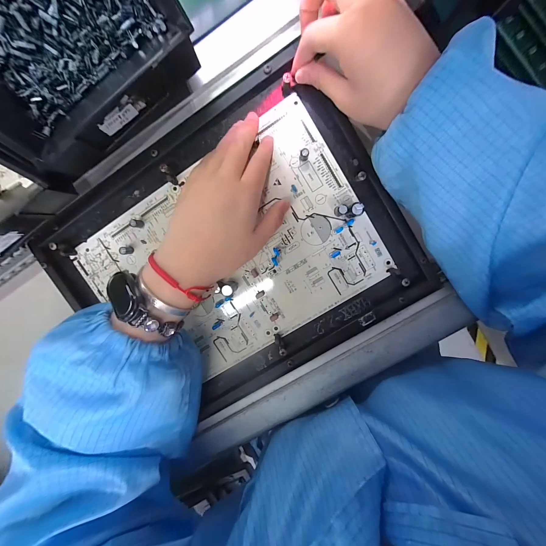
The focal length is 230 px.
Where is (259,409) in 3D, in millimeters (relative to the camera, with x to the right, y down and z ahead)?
(-14, 149, 254)

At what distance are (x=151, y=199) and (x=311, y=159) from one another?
167mm

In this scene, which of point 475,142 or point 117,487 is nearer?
point 475,142

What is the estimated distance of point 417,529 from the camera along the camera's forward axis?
123mm

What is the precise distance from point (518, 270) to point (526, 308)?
0.033 meters

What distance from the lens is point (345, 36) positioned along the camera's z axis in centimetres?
15.5

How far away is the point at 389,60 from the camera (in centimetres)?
15.3

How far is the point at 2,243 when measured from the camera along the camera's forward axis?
0.651ft

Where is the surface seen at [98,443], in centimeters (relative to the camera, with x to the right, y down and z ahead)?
(-12.7, 12.4, 17.1)

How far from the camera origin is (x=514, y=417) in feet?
0.545

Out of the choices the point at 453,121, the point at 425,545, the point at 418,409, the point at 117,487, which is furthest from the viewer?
the point at 418,409

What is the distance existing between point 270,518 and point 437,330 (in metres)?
0.218

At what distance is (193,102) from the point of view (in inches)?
8.79

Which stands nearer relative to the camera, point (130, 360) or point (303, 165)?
point (130, 360)

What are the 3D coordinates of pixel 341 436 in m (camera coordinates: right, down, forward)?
(0.062, 0.147, 0.210)

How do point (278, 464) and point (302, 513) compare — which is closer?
point (302, 513)

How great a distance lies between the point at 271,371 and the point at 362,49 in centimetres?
28.1

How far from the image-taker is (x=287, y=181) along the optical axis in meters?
0.231

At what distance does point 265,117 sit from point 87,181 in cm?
19.0

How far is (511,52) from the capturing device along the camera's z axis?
1.146ft

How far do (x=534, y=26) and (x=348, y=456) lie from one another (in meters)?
0.565

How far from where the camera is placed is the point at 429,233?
0.625 feet

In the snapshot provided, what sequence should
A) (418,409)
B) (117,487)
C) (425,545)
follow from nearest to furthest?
(425,545) → (117,487) → (418,409)
